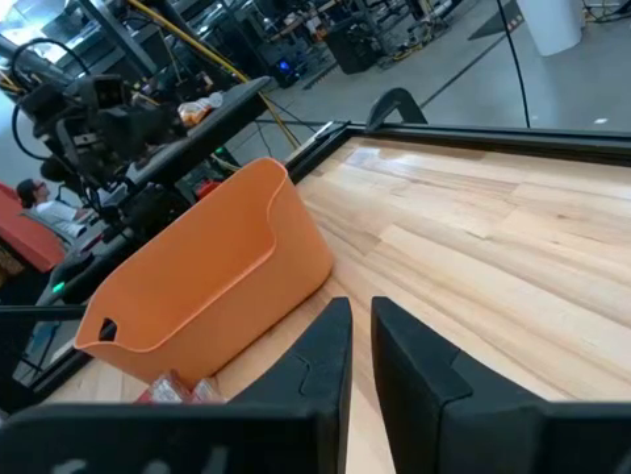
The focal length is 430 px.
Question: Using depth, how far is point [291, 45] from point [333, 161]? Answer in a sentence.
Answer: That's roughly 4775 mm.

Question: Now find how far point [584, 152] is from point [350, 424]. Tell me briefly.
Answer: Looks like 299 mm.

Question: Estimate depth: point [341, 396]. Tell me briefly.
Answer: 64 mm.

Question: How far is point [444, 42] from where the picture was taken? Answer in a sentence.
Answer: That's 3868 mm.

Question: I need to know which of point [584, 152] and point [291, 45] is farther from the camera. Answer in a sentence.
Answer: The more distant is point [291, 45].

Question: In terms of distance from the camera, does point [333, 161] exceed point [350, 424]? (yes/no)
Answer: Yes

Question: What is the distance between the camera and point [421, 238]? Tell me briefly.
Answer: About 421 mm.

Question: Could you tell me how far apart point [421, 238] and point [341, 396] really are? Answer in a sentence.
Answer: It comes to 372 mm.

